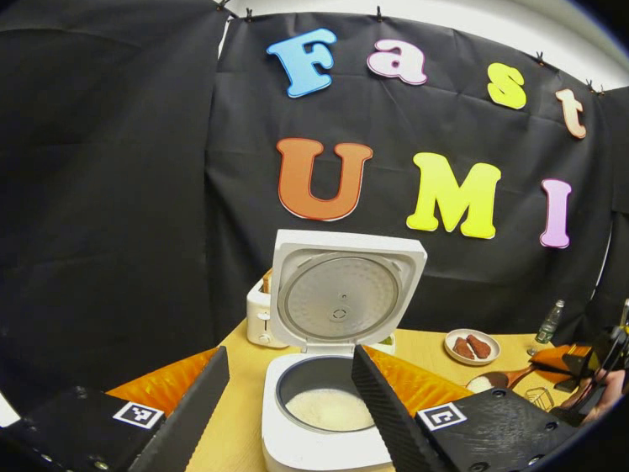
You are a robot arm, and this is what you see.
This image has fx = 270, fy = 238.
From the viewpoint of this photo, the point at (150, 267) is 71.2 cm away.
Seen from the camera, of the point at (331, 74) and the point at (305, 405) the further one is the point at (331, 74).
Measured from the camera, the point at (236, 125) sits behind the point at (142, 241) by 14.5 cm.
